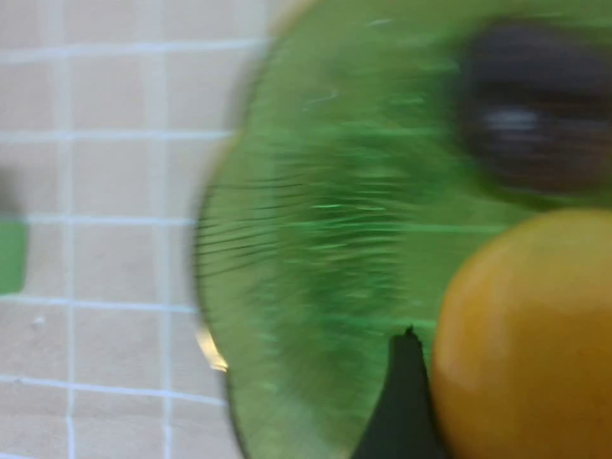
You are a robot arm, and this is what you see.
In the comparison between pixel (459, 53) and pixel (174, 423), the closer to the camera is pixel (459, 53).
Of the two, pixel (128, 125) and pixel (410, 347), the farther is pixel (128, 125).
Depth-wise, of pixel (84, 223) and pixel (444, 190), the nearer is pixel (444, 190).
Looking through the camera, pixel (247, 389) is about 25 cm away.
